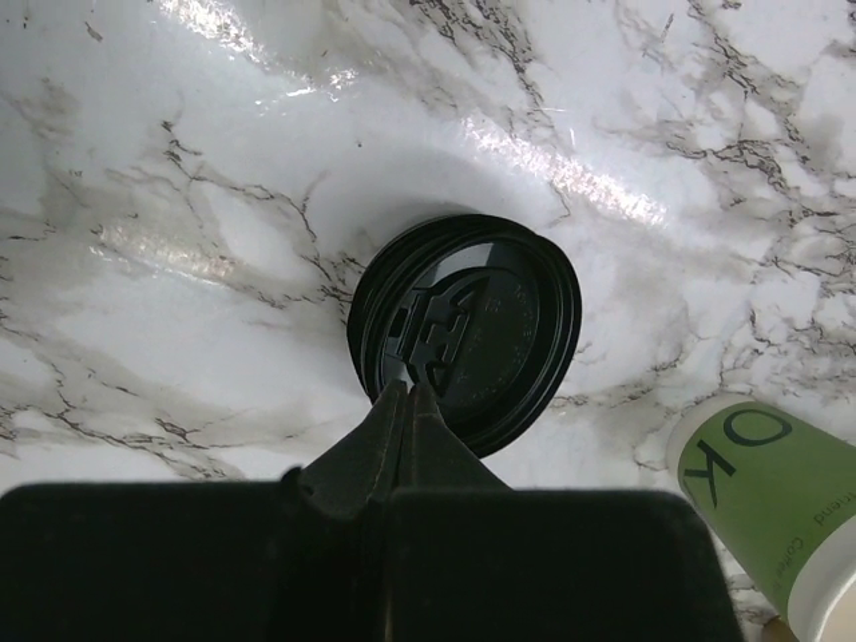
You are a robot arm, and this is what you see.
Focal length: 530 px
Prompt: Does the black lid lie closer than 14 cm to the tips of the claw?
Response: Yes.

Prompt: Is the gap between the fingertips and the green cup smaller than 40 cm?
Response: Yes.

